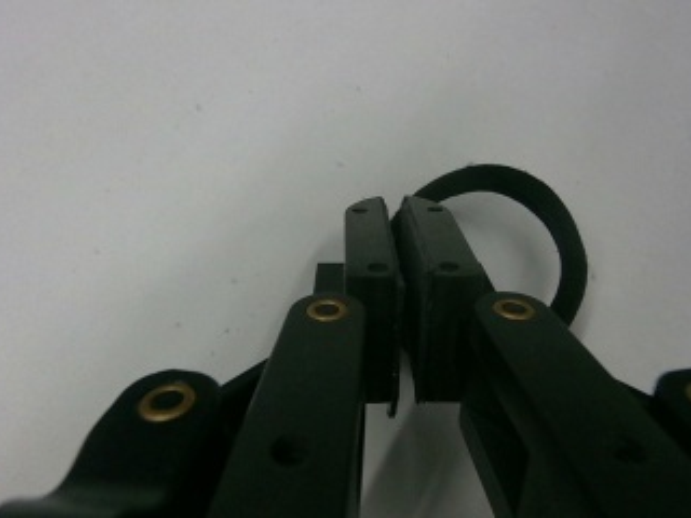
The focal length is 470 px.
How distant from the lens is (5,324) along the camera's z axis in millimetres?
110

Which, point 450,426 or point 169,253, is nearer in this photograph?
point 450,426

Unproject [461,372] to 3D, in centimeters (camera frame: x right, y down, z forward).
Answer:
(1.9, 1.9, 7.6)

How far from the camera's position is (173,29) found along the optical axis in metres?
0.15

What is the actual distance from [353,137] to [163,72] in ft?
0.21

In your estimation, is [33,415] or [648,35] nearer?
[33,415]

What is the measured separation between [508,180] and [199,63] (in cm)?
10.1

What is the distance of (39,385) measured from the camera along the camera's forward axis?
4.04 inches

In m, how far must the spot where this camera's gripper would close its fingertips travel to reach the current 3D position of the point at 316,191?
0.03

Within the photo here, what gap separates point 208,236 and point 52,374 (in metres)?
0.04

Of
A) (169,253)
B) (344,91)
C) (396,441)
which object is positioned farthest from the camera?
(344,91)

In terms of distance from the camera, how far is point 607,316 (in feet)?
0.34

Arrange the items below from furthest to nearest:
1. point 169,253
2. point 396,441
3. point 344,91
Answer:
point 344,91 → point 169,253 → point 396,441

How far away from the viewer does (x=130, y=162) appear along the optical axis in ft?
0.43

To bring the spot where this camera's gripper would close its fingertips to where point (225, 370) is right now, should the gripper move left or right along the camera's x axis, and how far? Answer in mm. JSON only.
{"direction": "left", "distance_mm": 34}

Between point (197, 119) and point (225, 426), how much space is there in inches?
3.95

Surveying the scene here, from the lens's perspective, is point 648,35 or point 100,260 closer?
point 100,260

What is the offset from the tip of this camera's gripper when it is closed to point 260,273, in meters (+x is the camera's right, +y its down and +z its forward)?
(-0.028, 0.008, 0.004)

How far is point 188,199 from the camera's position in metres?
0.12

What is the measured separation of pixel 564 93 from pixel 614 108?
14 millimetres

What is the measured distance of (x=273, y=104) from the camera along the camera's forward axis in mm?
136

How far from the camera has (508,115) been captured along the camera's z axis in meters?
0.13

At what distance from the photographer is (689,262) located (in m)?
0.11

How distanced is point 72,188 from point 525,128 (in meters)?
0.12

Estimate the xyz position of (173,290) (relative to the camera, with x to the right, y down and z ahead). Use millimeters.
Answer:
(-40, 7, 111)

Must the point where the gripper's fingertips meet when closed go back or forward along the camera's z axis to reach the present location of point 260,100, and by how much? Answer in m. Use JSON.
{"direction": "forward", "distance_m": 0.030}

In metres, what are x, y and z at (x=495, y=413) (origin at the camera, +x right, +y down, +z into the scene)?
(0.021, 0.022, 0.066)
